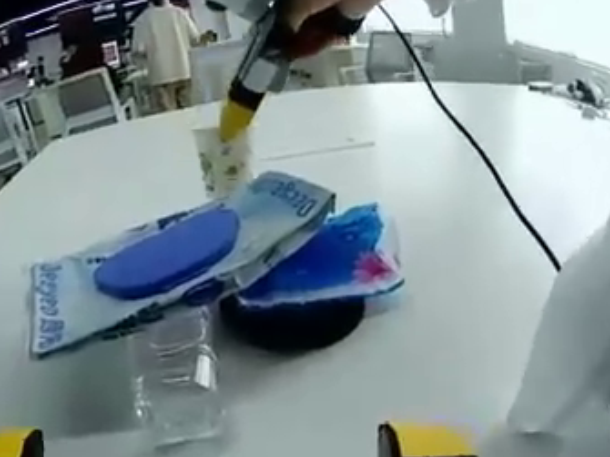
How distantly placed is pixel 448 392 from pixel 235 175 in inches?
11.23

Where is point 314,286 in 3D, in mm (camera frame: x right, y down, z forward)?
(7, 43, 287)

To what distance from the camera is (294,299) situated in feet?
0.897

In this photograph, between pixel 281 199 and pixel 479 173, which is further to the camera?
pixel 479 173

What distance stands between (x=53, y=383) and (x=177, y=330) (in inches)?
4.95

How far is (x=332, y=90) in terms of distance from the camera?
1133 mm

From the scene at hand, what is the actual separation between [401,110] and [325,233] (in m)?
0.671

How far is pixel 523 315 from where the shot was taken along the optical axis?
0.276 meters

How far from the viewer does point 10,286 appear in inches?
12.96

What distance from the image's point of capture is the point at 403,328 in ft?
0.899

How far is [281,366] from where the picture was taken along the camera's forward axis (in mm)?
245

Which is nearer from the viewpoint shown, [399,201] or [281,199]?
[281,199]

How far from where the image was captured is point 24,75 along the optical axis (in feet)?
8.291

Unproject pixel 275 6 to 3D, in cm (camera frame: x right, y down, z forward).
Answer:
(-1.4, -18.7, 28.7)

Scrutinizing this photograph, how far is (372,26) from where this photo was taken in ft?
13.299

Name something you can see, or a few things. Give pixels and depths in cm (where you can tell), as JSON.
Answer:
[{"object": "black disc", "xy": [290, 317], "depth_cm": 27.1}, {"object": "white round table", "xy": [472, 212], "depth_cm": 42.7}, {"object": "clear plastic cup", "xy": [175, 375]}, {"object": "blue-pink packet", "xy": [341, 263], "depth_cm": 30.7}]

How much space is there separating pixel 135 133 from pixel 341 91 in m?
0.598

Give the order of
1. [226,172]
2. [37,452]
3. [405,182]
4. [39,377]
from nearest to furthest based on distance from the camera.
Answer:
[37,452]
[39,377]
[226,172]
[405,182]
